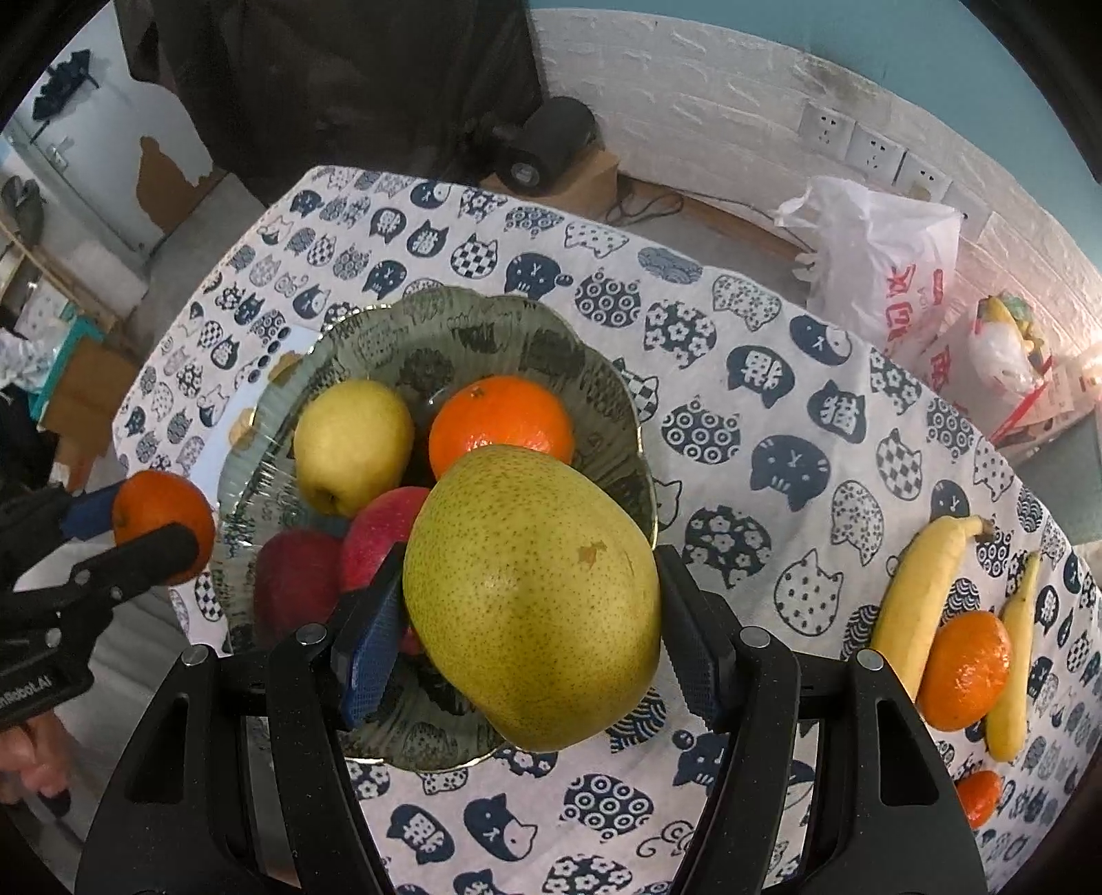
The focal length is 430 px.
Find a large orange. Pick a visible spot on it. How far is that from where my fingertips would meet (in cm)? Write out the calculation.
Where the fingertips would meet: pixel (536, 563), depth ≈ 12.9 cm
Large orange: pixel (518, 412), depth ≈ 17.9 cm
Forward = object depth - fingertip depth = 17.9 - 12.9 = 5.0 cm
Right of the fingertips ≈ -0.7 cm
Down from the fingertips ≈ -5.1 cm
Total distance = √(forward² + right² + down²) = √(5.0² + (-0.7)² + (-5.1)²) = 7.2 cm
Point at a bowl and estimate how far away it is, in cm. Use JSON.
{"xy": [430, 343], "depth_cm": 27.1}
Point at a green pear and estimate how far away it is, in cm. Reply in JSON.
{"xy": [529, 582], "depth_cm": 7.8}
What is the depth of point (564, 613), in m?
0.076
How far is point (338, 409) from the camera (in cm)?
19.8
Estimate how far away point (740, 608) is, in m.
0.158
